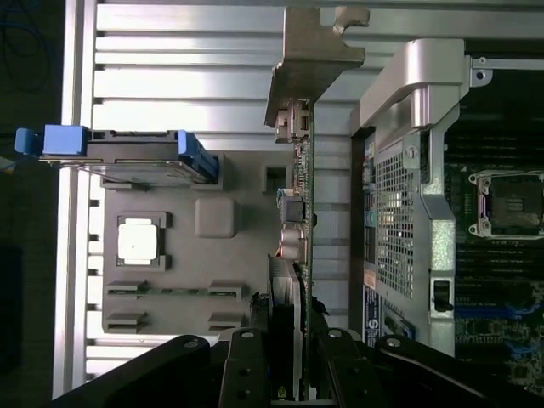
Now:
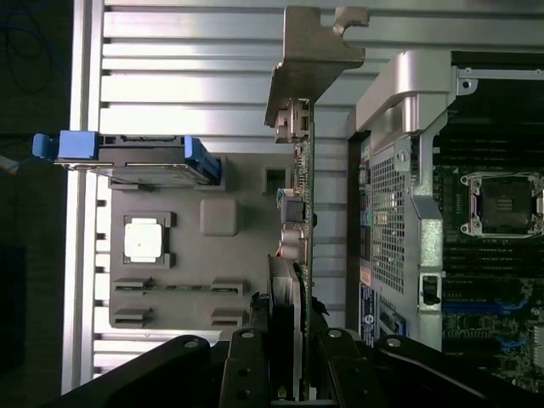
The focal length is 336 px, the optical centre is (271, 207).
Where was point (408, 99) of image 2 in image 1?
[418, 91]
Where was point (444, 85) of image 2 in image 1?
[456, 76]
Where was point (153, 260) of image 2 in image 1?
[148, 262]
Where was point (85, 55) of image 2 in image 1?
[77, 48]
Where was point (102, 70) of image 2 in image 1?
[95, 64]
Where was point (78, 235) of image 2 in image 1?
[70, 236]
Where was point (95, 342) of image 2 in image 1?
[88, 347]
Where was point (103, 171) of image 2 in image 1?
[95, 169]
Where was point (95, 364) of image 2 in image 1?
[88, 370]
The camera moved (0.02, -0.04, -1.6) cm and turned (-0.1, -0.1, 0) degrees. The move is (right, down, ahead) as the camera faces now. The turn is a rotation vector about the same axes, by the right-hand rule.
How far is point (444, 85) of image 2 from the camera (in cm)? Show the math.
Same point in image 1: (456, 76)
Lens distortion: small
With the camera's turn undone = (456, 76) rotated by (0.1, 0.1, 0) degrees = (457, 75)
Shift in x = 457 − 444 = 13 px
Pixels from centre = 457 − 271 = 186 px
Depth = (focal length × move right − pixels from centre × move ahead) ÷ shift = (336 × 0.02 − 186 × (-1.6)) ÷ 13 = (6.72 − (-297.6)) ÷ 13 = 304.32 ÷ 13 = 23.4 cm
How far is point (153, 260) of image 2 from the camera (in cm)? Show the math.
Same point in image 1: (148, 262)
Lens distortion: small
With the camera's turn undone = (148, 262) rotated by (0.1, 0.1, 0) degrees = (149, 261)
Shift in x = 149 − 153 = -4 px, too small to triangulate
Depth ≈ 37.7 cm
